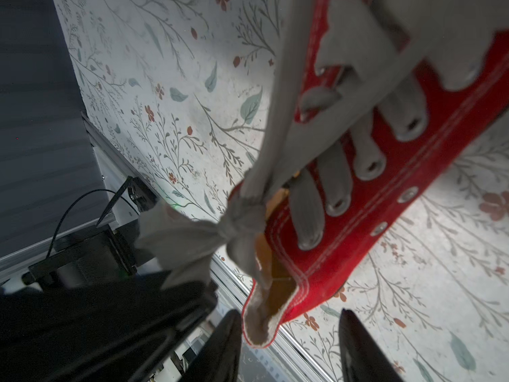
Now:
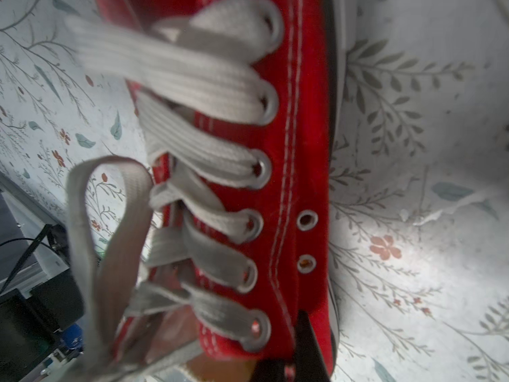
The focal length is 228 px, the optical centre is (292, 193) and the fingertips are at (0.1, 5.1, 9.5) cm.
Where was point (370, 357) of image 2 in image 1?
[448, 330]
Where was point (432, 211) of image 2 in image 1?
out of view
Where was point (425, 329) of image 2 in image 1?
out of view
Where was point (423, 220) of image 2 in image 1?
out of view
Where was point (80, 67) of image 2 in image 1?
[187, 20]
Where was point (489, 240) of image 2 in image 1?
out of view
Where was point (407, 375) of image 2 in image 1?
[492, 354]
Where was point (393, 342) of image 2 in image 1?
[482, 316]
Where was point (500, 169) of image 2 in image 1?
out of view
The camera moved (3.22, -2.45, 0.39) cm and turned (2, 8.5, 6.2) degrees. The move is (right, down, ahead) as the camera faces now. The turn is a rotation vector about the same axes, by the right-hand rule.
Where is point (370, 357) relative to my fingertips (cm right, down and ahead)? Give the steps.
Same point in image 1: (448, 330)
Lens distortion: small
With the camera's turn undone = (448, 330) rotated by (-2, -8.5, -6.2) degrees = (418, 313)
Shift in x = 418 − 370 = 48 px
Pixels from centre = 418 − 292 = 126 px
Depth = (focal length × move right − pixels from centre × move ahead) / shift = (228 × 3.22 − 126 × 0.39) / 48 = (734.16 − 49.14) / 48 = 685.02 / 48 = 14.3 cm
Right of the camera ≈ 5.0 cm
Down from the camera ≈ 9.6 cm
Offset = (right, down, depth) − fingertips = (5.0, 9.6, 14.3) − (0.1, 5.1, 9.5) = (4.9, 4.5, 4.8) cm
Is that point where the fingertips would close? no
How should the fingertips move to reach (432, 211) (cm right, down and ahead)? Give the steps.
Same point in image 1: out of view, so can't triangulate
Depth ≈ 9.3 cm
Right of the camera = (x − centre x) × depth / focal length = (432 − 292) × 9.3 / 228 = 5.7 cm
Down from the camera = (y − centre y) × depth / focal length = (211 − 193) × 9.3 / 228 = 0.7 cm
Offset = (right, down, depth) − fingertips = (5.7, 0.7, 9.3) − (0.1, 5.1, 9.5) = (5.6, -4.4, -0.2) cm
Is that point where the fingertips would close? no
